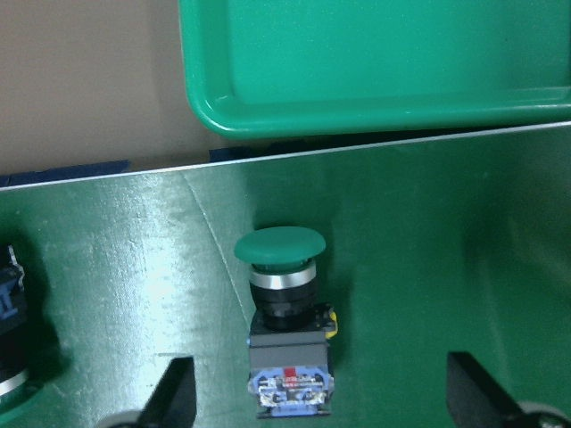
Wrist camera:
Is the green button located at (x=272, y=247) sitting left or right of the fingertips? left
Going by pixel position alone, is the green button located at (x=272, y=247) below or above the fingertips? above
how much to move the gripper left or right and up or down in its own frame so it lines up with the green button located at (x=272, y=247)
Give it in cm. left by 1.8, up by 4.2
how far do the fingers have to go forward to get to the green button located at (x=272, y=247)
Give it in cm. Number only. 1.9
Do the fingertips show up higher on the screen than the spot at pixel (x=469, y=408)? yes
